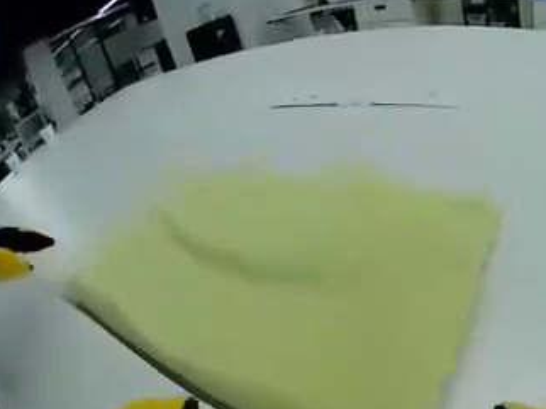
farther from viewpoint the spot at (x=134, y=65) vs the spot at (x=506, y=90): the spot at (x=134, y=65)
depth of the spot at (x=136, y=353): 24.4 cm
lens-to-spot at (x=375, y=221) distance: 26.7 cm
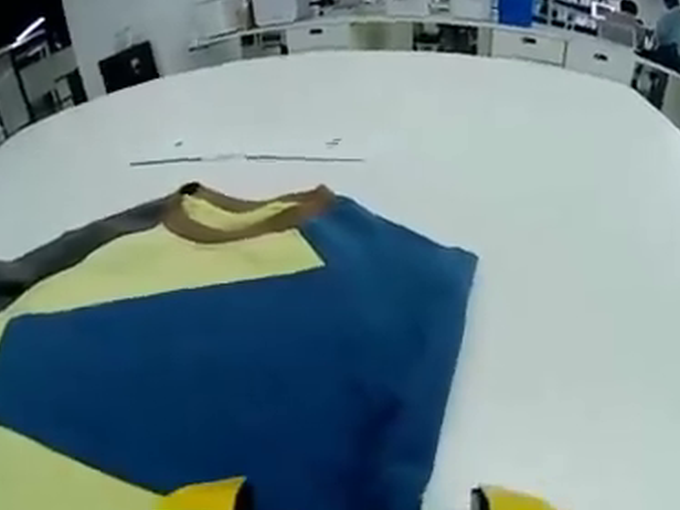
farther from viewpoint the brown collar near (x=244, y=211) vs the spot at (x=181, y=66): the spot at (x=181, y=66)
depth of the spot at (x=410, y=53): 71.0 cm
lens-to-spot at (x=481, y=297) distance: 18.8 cm
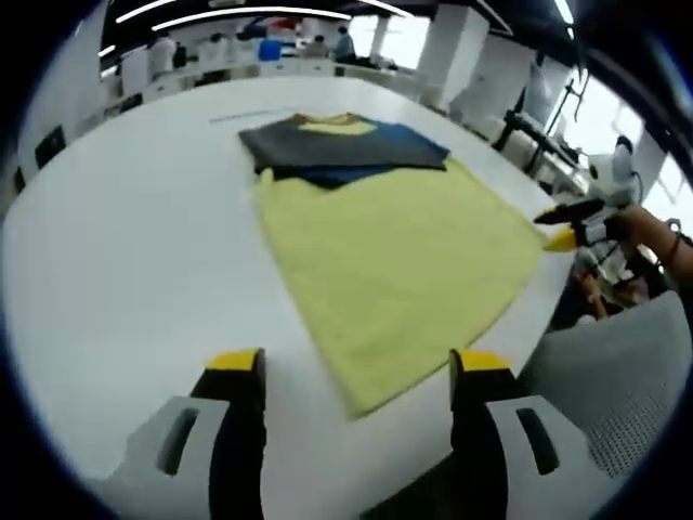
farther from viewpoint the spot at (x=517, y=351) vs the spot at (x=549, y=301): the spot at (x=549, y=301)
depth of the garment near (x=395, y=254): 19.4 cm
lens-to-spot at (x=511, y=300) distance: 18.8 cm
